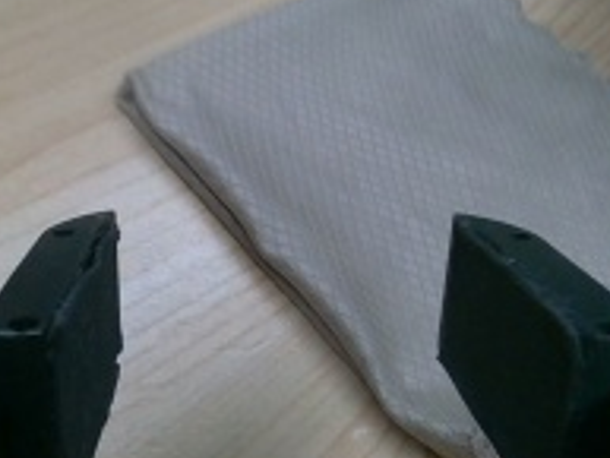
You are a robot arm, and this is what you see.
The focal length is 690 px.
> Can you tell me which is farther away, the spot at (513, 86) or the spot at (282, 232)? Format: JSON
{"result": "spot at (513, 86)"}
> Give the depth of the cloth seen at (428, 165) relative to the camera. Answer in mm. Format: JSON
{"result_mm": 184}
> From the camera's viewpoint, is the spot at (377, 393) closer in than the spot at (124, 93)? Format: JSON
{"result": true}
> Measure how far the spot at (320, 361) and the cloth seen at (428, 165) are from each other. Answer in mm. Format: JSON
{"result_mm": 63}
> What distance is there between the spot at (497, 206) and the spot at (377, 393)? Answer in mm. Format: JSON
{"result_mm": 63}
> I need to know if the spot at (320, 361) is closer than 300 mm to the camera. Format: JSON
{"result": true}
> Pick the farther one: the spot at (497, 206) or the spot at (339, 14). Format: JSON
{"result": "spot at (339, 14)"}
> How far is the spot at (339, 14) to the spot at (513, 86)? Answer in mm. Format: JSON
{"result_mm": 55}
